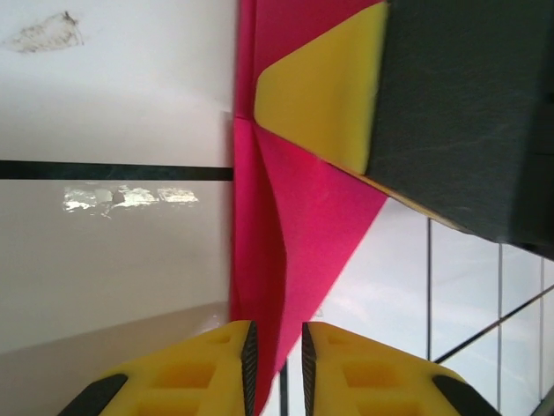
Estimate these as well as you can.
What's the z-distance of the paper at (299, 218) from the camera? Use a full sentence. The z-distance from the camera to the paper at (299, 218) is 4.8 inches.
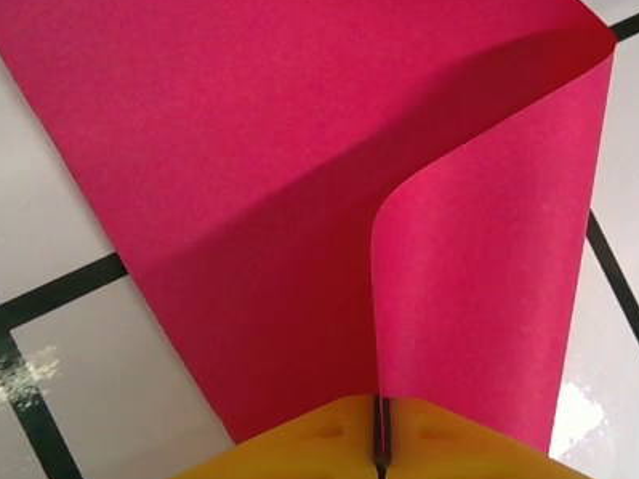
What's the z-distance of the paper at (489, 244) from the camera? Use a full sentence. The z-distance from the camera to the paper at (489, 244) is 4.4 inches.
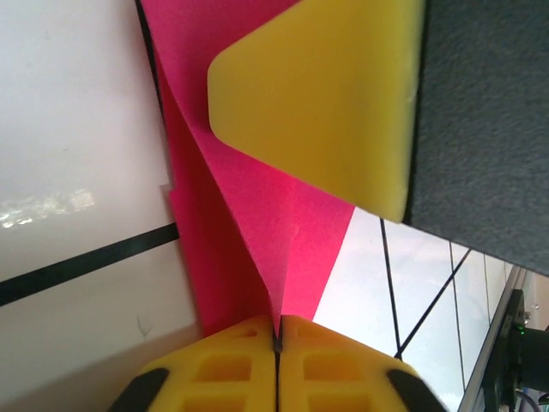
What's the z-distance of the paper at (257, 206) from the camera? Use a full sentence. The z-distance from the camera to the paper at (257, 206) is 3.5 inches.
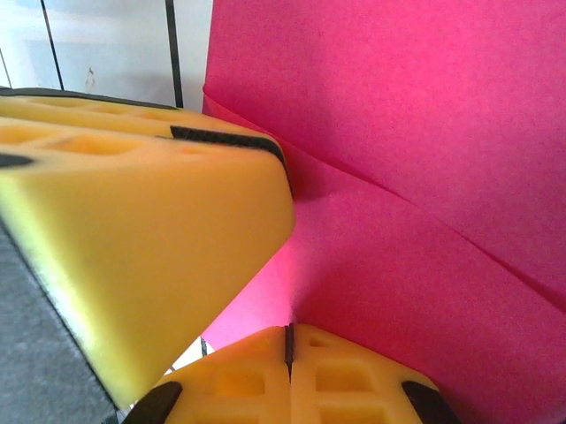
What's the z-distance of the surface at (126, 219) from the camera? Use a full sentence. The z-distance from the camera to the surface at (126, 219) is 1.6 inches.
